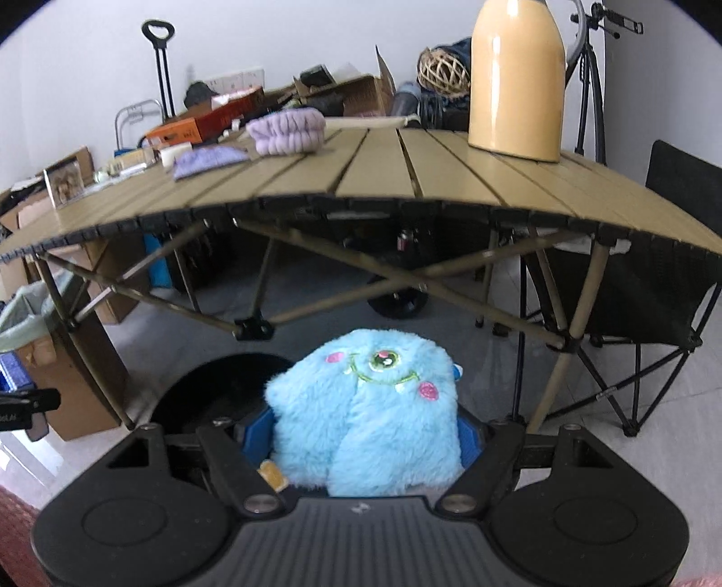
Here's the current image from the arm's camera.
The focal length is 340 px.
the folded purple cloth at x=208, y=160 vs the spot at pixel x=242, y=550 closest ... the spot at pixel x=242, y=550
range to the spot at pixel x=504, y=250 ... 12.3in
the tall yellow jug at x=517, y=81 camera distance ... 12.3in
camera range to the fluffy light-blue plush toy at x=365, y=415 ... 4.3in
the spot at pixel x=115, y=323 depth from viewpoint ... 36.8in
